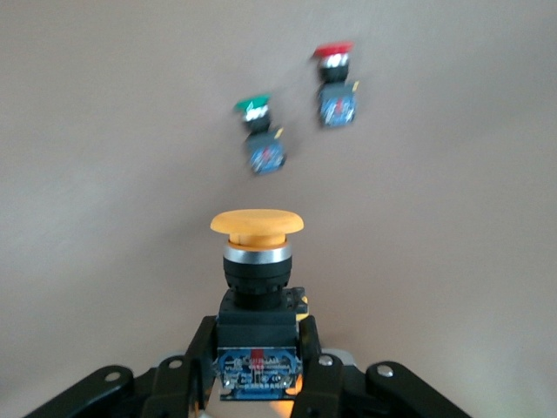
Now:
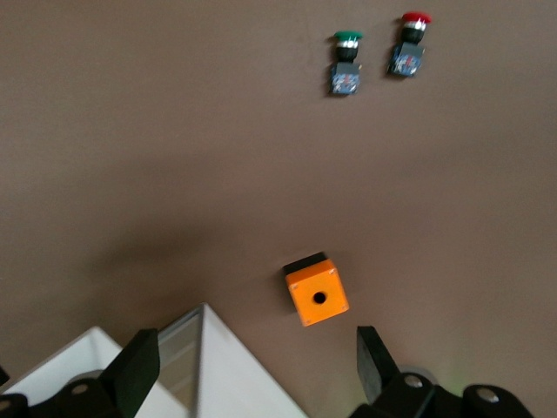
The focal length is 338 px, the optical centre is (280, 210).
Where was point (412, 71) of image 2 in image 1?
[348, 117]
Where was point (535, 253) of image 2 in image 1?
out of view
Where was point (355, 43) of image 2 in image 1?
[263, 110]
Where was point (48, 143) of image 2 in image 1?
out of view
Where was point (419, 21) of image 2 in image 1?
[334, 55]
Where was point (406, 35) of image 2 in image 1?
[325, 75]
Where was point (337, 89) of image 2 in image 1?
[259, 167]
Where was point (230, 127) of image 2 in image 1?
[160, 236]
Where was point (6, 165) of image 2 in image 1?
out of view
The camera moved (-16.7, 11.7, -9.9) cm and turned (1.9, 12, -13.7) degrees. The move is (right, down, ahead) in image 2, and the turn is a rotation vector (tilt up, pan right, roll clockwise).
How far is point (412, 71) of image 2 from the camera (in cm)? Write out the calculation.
Match in image 1: (348, 117)
Lens distortion: small
Corrected for the turn = (348, 117) rotated by (-1.9, -12, 13.7) degrees = (295, 141)
Disparity in x = 295 - 412 = -117 px
Pixels from centre = 295 - 280 = 15 px
Depth = (focal length * move right - pixels from centre * move ahead) / disparity = (338 * (-16.7) - 15 * (-9.9)) / (-117) = (-5644.6 - (-148.5)) / (-117) = -5496.1 / (-117) = 47.0 cm
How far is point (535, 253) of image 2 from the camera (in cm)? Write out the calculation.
Match in image 1: out of view, so can't triangulate
Depth by eye ≈ 61.1 cm
